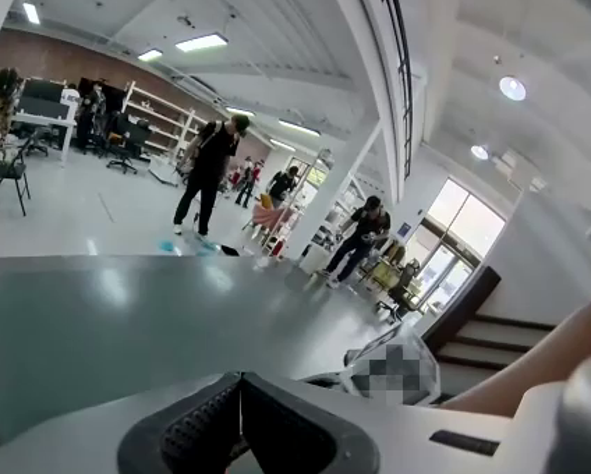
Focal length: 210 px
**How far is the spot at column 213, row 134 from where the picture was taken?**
Roughly 2.28 m.

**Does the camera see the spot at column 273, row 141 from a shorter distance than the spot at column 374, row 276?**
No.

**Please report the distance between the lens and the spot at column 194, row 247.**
Roughly 2.45 m.

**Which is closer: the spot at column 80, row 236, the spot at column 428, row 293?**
The spot at column 80, row 236.

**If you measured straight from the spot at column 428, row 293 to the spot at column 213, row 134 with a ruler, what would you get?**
Roughly 7.33 m.

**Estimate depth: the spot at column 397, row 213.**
Roughly 7.32 m.

